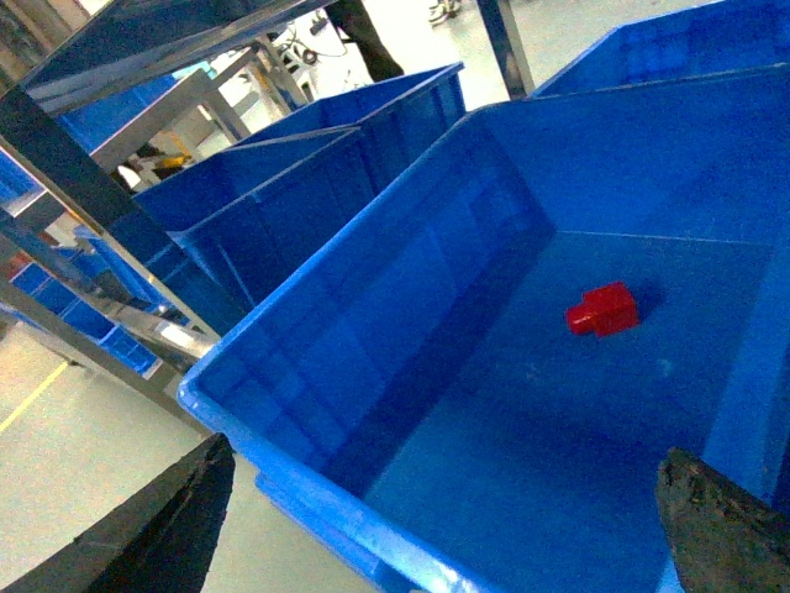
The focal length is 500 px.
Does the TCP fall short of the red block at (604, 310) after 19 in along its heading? No.
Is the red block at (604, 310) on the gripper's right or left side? Right.
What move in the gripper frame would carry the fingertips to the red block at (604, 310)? 6.4 in to the right / 5.8 in down / 11.7 in forward.
